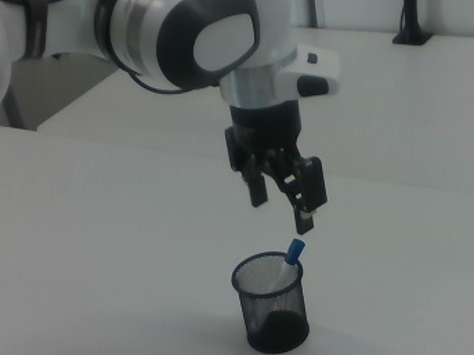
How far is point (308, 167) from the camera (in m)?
0.891
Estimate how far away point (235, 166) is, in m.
0.998
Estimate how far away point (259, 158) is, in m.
0.945
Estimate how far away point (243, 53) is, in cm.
78.4
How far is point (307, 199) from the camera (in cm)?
90.6
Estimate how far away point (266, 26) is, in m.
0.812
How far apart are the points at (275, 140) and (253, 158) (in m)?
0.056
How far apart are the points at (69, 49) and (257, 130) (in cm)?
20.6
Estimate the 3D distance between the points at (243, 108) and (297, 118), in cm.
6.0
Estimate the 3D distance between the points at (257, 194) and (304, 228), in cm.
9.0
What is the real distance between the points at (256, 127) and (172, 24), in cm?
17.7
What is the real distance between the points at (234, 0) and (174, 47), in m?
0.072
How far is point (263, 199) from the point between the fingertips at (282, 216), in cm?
4.0
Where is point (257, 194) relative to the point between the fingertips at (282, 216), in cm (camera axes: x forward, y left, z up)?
1.5, 3.0, 2.7
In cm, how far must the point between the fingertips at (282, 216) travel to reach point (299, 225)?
4.9
